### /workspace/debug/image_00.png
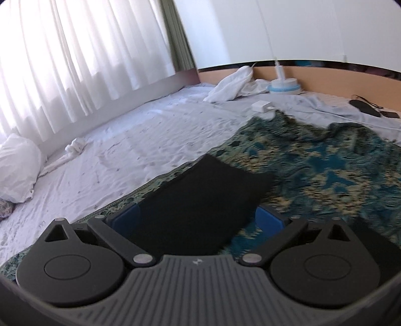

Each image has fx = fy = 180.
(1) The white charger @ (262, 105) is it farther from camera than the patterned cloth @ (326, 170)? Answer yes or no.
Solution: yes
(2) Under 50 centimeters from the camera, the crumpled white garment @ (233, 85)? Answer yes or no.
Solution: no
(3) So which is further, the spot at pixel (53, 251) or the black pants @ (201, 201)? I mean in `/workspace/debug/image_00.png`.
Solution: the black pants @ (201, 201)
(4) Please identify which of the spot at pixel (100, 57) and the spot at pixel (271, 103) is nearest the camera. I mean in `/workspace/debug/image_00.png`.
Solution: the spot at pixel (271, 103)
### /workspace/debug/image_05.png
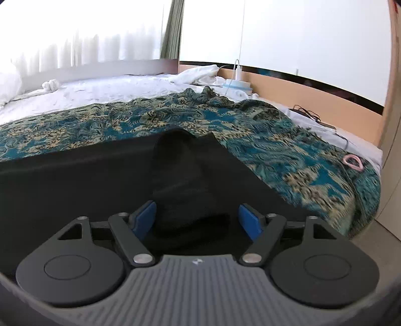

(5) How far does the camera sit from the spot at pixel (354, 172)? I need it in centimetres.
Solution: 23.2 centimeters
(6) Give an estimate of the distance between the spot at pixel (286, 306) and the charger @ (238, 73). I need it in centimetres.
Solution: 95.8 centimeters
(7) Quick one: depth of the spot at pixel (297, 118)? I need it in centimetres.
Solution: 48.3 centimeters
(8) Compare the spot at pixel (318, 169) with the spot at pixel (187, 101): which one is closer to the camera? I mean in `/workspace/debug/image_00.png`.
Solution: the spot at pixel (318, 169)
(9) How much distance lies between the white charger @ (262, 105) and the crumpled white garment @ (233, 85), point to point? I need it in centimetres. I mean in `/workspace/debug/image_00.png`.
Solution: 27.7 centimeters
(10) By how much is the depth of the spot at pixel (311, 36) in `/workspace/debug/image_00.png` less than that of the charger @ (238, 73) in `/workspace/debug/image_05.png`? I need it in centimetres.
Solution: 32.9 centimeters
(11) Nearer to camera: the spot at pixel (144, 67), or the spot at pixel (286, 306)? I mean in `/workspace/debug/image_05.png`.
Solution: the spot at pixel (286, 306)
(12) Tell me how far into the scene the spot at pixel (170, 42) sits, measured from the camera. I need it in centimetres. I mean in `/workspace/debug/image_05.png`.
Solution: 144.9 centimeters
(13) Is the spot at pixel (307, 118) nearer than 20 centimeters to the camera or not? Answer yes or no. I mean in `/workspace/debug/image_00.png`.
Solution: no
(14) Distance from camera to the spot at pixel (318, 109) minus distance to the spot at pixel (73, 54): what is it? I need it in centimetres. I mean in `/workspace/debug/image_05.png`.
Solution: -51.2 centimeters
